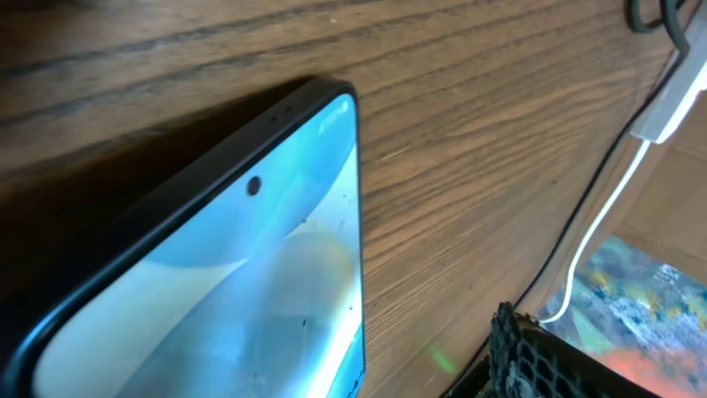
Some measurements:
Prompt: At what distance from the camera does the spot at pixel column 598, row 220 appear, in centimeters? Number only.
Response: 41.4

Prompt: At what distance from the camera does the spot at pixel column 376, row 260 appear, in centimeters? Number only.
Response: 14.4

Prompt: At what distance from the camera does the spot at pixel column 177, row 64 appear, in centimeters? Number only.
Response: 6.3

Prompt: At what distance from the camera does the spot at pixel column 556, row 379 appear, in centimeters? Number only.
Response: 6.9

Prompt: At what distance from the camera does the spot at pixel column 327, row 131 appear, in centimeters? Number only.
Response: 7.8

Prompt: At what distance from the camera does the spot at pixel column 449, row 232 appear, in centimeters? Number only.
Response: 17.7

